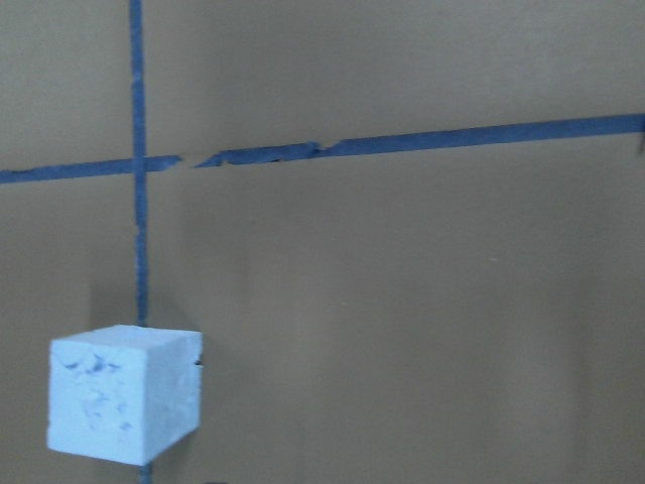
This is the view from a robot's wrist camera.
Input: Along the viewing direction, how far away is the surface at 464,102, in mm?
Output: Somewhere near 269 millimetres.
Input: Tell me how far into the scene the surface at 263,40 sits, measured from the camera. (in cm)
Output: I'd estimate 30.0 centimetres.
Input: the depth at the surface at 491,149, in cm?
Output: The depth is 26.4 centimetres.
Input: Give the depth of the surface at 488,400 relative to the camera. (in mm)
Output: Its depth is about 260 millimetres.
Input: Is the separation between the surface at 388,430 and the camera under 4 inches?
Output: No
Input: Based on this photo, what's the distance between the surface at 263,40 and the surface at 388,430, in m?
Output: About 0.253 metres apart.
